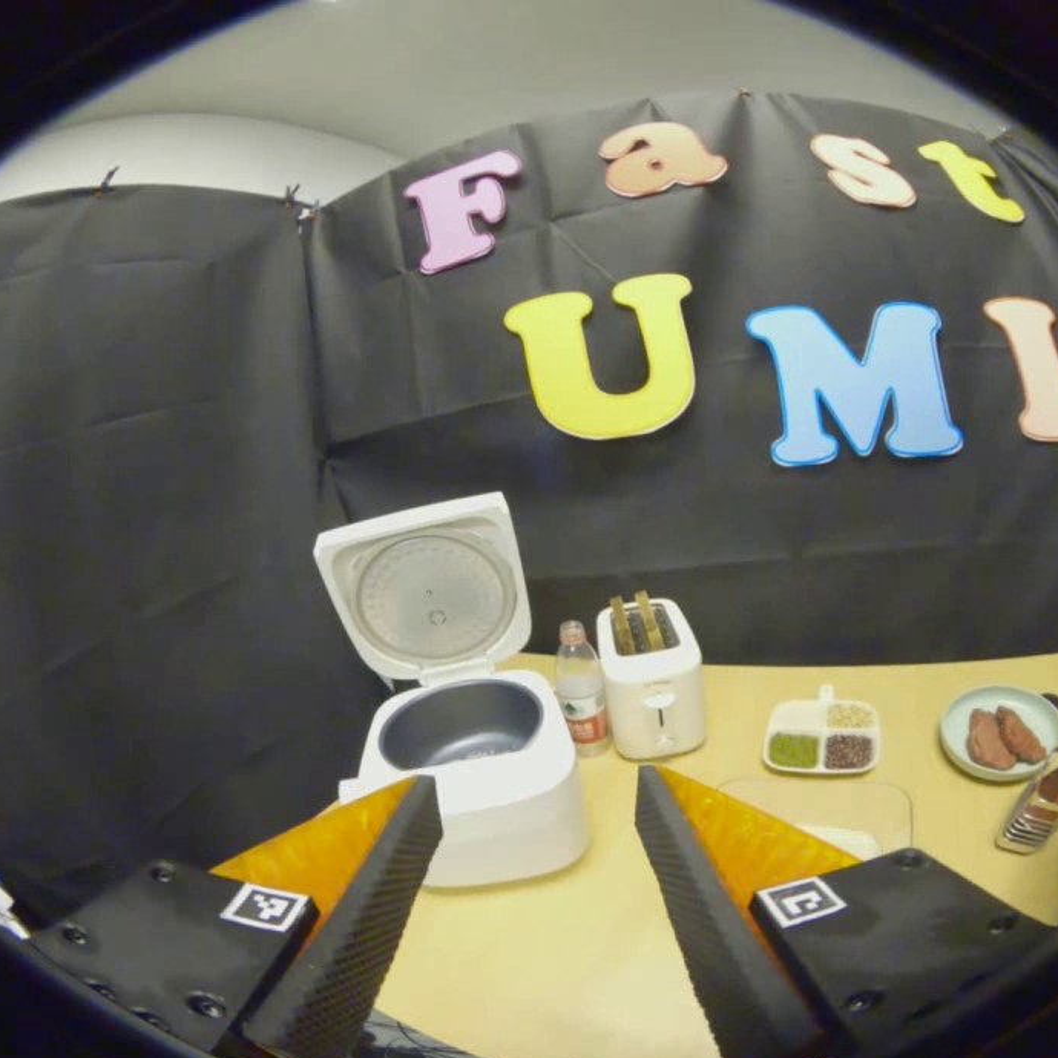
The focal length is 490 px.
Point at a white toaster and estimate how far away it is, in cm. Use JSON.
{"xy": [658, 676], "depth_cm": 60.1}
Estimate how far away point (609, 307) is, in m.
0.778
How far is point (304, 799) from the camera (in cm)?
95.1
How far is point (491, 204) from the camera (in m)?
0.790
